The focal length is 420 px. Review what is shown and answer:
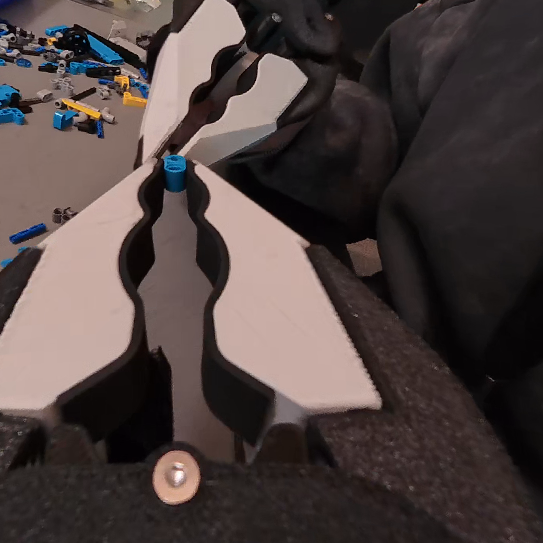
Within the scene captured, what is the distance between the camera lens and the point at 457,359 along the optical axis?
0.291m

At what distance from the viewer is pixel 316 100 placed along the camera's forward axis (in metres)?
0.205

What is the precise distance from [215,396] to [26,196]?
256 millimetres

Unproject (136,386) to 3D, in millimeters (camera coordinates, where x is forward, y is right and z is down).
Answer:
(73, -24, 19)

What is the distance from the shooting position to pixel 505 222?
0.263 meters

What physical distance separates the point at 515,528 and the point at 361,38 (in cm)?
163.0

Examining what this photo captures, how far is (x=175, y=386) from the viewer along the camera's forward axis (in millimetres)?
231

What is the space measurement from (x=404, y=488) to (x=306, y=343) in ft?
0.078

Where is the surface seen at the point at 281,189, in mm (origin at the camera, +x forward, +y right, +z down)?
(359, 6, -72)

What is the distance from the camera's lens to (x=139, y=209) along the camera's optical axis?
0.333ft

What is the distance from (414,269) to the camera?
31.9 centimetres

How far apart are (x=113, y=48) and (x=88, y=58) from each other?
0.046 metres

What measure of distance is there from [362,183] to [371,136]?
3.9 cm

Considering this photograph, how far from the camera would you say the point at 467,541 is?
2.41 inches

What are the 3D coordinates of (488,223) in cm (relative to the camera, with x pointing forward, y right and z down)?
(27.0, 11.9, -3.1)

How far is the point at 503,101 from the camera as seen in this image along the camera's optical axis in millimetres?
277

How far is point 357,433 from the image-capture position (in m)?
0.069
